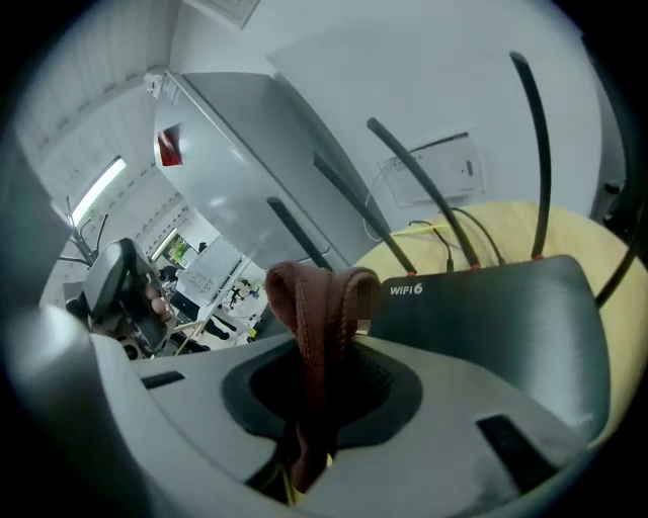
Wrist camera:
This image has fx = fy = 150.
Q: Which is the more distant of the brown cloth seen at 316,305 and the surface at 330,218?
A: The surface at 330,218
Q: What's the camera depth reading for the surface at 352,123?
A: ~41.0 cm
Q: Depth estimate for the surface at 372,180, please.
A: ~55.3 cm
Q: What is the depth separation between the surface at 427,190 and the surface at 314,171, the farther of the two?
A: ~45.3 cm
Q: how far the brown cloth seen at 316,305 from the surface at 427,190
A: ~13.3 cm
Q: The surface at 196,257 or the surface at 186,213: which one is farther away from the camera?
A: The surface at 186,213
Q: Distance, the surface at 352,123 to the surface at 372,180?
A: ~22.3 cm
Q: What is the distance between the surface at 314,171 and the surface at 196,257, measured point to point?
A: ~88.3 cm
